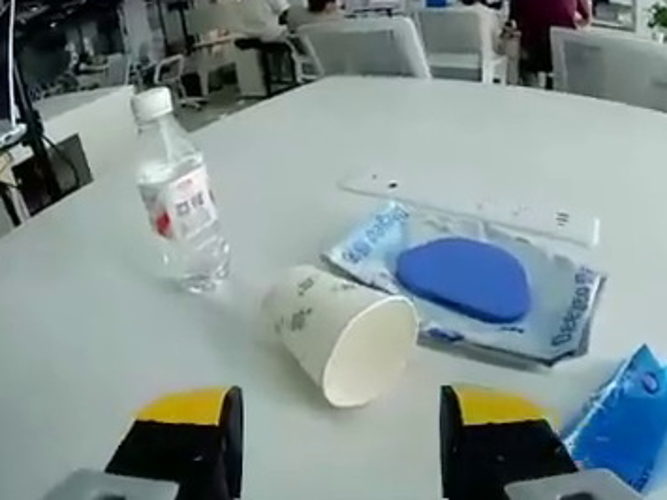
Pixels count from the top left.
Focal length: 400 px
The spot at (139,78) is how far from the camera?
4031 mm

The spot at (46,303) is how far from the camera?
357 mm

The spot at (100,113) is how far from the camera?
1730 mm

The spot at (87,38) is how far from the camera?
4535 mm

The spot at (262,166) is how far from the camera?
577 mm

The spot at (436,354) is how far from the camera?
265 mm

